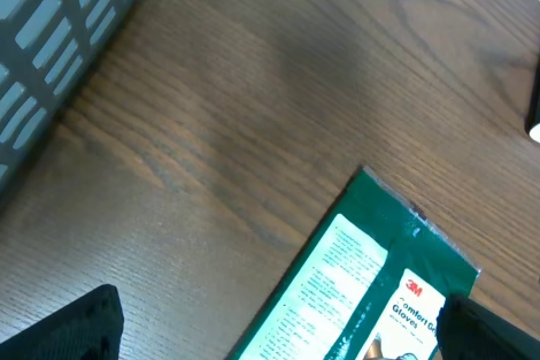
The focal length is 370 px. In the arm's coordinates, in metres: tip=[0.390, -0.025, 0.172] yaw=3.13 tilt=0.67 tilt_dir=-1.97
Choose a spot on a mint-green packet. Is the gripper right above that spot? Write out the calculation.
Mint-green packet: pixel (340, 331)
Where the gripper would land: (209, 265)
Offset right in the picture ≈ 0.093 m
Offset up in the picture ≈ -0.047 m
Picture right, in the arm's axes = (cos(yaw), sin(yaw)) = (cos(3.13), sin(3.13)) = (-1.000, 0.012)
Picture up, in the arm's axes = (-sin(yaw), cos(yaw)) = (-0.012, -1.000)
Move = offset right × picture right + offset up × picture up = 0.093 × (-1.000, 0.012) + (-0.047) × (-0.012, -1.000) = (-0.092, 0.048) m
Target = tip + move = (0.390, -0.025) + (-0.092, 0.048) = (0.298, 0.023) m
Distance to move = √((-0.092)² + 0.048²) = 0.104 m
Lined up (within 0.02 m)? 0.104 ≥ 0.02, so no
